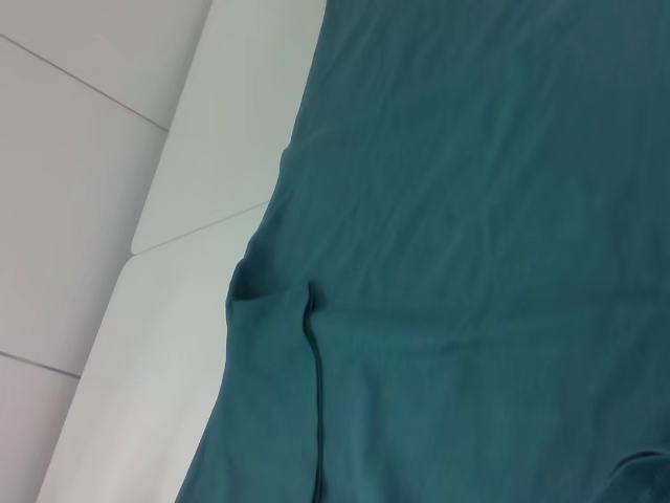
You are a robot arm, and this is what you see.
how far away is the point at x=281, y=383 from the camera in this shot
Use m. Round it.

0.47

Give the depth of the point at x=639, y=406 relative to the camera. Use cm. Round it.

27

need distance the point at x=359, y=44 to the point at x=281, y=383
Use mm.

324

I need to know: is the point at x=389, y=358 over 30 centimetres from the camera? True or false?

true

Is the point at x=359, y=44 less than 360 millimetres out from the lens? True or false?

false

